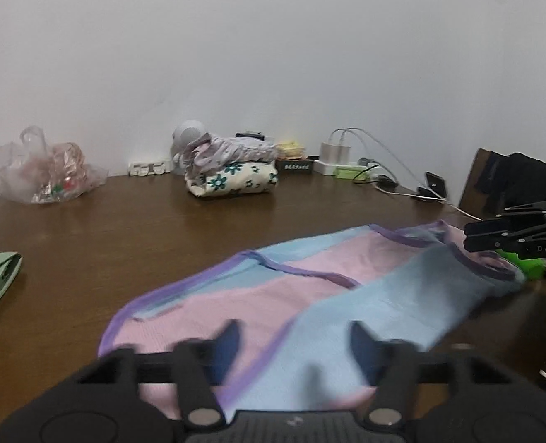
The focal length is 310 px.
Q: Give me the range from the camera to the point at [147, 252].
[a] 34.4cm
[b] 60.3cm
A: [a] 34.4cm
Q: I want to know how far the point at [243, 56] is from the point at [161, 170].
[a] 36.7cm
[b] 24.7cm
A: [a] 36.7cm
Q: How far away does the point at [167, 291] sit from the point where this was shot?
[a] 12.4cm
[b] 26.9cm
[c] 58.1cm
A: [b] 26.9cm
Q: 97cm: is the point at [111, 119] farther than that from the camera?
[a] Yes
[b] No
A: [b] No
